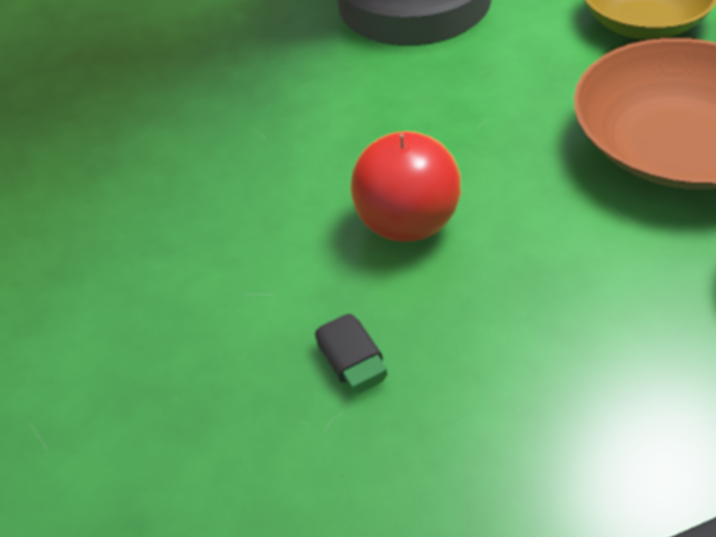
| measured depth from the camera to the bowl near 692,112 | 62 cm. |
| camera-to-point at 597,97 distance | 61 cm. |
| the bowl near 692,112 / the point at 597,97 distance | 7 cm. |
